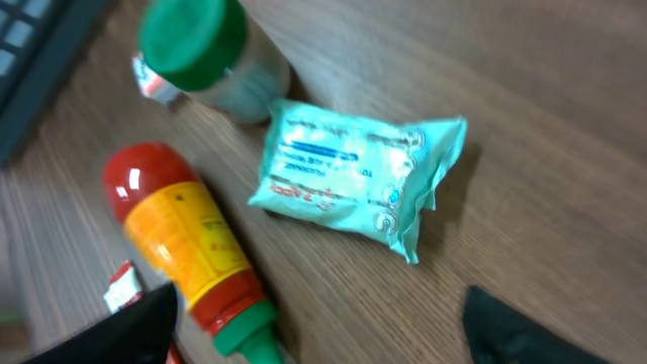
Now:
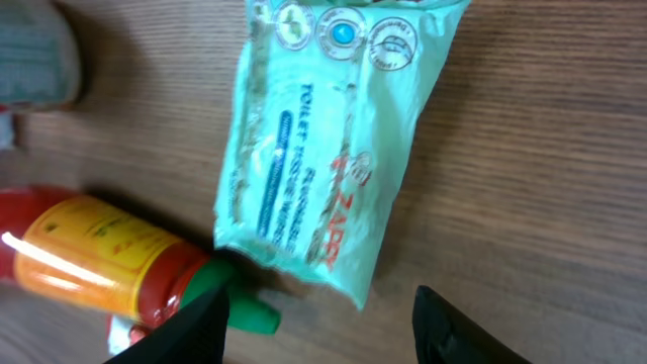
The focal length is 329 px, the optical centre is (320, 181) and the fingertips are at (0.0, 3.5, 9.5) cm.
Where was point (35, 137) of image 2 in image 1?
[190, 113]
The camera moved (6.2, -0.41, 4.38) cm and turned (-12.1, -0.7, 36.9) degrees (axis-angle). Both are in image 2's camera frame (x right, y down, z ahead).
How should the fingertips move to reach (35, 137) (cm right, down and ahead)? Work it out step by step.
Match in image 1: (190, 113)
Lens distortion: small
Without the rotation = (190, 113) rotated by (12.1, 0.7, -36.9) degrees = (152, 138)
Shift in x = 152 - 35 = 117 px
Pixels from centre = 152 - 320 = -168 px
Depth = (focal length * move right - pixels from centre * move ahead) / shift = (329 * 6.2 - (-168) * 4.38) / 117 = (2039.8 - (-735.84)) / 117 = 2775.64 / 117 = 23.7 cm
Right of the camera ~ -20.8 cm
Down from the camera ~ -3.3 cm
Offset = (right, down, depth) - fingertips = (-20.8, -3.3, 23.7) - (0.0, 3.5, 9.5) = (-20.8, -6.8, 14.2) cm
Is that point where the fingertips would close? no
